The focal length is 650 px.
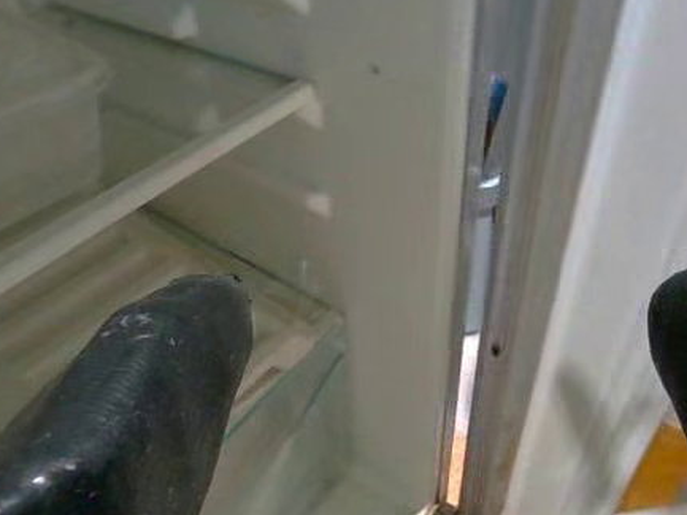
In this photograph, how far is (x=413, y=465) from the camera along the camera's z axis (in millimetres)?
550

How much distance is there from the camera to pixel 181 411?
0.245 feet

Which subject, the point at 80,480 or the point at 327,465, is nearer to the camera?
the point at 80,480

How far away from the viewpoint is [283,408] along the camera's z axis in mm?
445

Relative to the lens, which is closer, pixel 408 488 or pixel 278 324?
pixel 278 324

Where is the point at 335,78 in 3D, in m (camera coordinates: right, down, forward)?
(-0.004, -0.092, 0.338)

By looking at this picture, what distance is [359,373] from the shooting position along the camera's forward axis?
506 mm

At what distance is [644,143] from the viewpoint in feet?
0.84

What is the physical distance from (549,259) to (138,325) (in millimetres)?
288

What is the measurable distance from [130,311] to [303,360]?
361 millimetres

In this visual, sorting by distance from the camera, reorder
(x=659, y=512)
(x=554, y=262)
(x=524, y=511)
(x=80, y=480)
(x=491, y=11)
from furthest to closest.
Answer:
(x=524, y=511) → (x=659, y=512) → (x=554, y=262) → (x=491, y=11) → (x=80, y=480)

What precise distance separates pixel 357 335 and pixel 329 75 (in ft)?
0.67

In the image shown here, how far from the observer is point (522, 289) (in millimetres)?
356

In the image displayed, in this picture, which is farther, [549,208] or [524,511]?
[524,511]

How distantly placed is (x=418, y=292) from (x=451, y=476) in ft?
0.77

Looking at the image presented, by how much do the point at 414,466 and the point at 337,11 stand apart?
0.39m

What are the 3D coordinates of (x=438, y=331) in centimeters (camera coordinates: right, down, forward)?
(6.2, 4.9, 41.9)

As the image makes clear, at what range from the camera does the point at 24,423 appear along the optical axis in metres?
0.06

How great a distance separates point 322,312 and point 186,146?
0.19 m

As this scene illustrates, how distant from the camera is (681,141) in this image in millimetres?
236

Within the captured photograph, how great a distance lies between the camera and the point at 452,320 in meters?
0.41

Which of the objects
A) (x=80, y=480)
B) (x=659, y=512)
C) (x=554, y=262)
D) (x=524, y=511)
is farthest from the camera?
(x=524, y=511)

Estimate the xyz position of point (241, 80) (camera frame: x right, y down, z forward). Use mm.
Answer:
(-57, -100, 376)
